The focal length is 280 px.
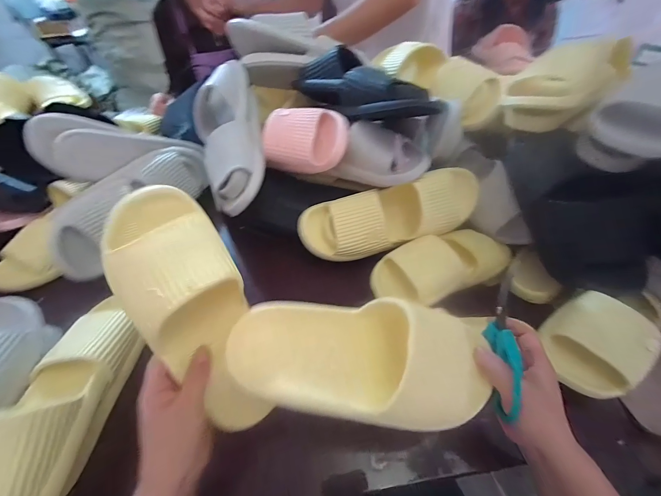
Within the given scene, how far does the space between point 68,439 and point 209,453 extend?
0.156m

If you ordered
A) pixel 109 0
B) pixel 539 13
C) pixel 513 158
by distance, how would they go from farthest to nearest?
1. pixel 109 0
2. pixel 539 13
3. pixel 513 158

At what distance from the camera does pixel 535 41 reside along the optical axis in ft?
3.693

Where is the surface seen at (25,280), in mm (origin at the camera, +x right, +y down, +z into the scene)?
(-515, 55, 477)

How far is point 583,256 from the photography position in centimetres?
40.5

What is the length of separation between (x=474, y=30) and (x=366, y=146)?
1091 millimetres

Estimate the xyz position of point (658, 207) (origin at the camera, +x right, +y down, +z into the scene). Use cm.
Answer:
(41.1, -5.1, 35.4)

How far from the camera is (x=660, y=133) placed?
32.4 centimetres

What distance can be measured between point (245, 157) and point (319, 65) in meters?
0.201

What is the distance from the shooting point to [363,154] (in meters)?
0.440

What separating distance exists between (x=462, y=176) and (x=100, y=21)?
105.55 inches

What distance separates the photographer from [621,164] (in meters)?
0.366

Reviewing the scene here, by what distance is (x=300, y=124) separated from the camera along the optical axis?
0.435m

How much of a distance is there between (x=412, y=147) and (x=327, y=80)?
0.578 ft

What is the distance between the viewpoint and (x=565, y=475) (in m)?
0.260

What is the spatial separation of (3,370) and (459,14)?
1.602 m

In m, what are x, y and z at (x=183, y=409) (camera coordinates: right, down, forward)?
(-0.132, 0.145, 0.253)

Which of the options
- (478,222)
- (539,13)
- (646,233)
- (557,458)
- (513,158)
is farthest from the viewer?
(539,13)

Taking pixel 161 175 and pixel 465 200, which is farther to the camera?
pixel 161 175

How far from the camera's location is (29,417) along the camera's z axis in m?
0.270

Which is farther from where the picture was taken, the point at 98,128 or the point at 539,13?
the point at 539,13

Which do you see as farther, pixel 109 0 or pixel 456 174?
pixel 109 0

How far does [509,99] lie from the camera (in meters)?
0.413
